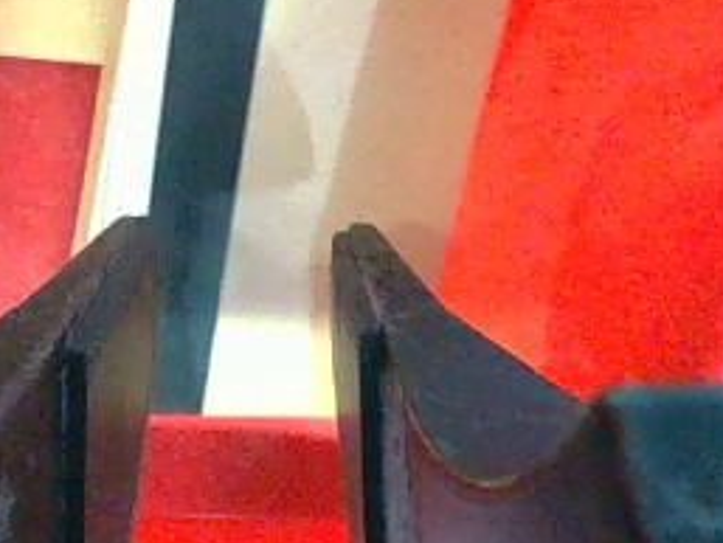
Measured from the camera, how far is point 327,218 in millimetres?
155

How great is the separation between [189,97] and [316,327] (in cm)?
4.0

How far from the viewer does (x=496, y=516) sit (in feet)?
0.153

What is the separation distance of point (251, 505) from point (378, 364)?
108 mm

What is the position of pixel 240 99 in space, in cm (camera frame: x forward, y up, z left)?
(14.3, 2.2, 1.6)

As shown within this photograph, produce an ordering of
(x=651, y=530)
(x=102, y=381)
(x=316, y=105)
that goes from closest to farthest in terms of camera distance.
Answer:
1. (x=651, y=530)
2. (x=102, y=381)
3. (x=316, y=105)

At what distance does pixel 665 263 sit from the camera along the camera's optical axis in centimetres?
13.1

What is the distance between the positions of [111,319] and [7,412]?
1.12 inches

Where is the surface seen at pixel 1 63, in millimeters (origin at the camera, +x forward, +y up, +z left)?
(153, 29, 52)

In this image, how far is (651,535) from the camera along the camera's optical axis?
0.111 feet

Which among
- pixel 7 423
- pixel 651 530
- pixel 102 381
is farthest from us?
pixel 102 381

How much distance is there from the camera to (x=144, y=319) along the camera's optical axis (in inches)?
5.30

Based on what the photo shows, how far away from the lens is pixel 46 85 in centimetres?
15.6

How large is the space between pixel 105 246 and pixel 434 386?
57mm

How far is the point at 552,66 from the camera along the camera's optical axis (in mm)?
152

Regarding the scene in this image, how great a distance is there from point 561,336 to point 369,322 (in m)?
0.051

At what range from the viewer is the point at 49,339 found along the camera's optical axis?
0.101 m

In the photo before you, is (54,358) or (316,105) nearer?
(54,358)

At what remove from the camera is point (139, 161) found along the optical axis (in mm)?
144

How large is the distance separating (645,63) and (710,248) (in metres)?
0.025

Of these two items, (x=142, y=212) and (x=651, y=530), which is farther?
(x=142, y=212)

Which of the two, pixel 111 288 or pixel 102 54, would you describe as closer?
pixel 111 288

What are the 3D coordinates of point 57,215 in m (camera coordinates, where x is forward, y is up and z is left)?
(0.166, 0.008, 0.046)
